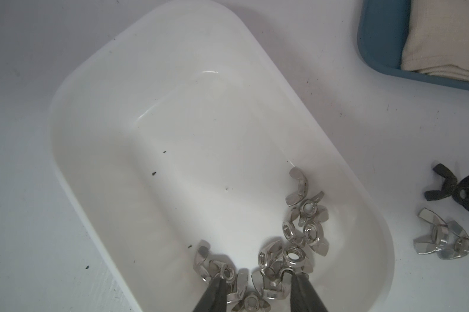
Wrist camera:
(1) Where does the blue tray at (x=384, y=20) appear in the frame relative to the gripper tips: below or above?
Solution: The blue tray at (x=384, y=20) appears above the gripper tips in the frame.
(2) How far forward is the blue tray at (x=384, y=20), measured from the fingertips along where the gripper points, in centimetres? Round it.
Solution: In the gripper's forward direction, the gap from the tips to the blue tray at (x=384, y=20) measures 17 centimetres.
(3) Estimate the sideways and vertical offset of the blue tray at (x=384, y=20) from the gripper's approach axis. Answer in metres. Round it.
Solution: Aligning the claw with the blue tray at (x=384, y=20) in the gripper's own frame takes 0.14 metres to the right and 0.12 metres up.
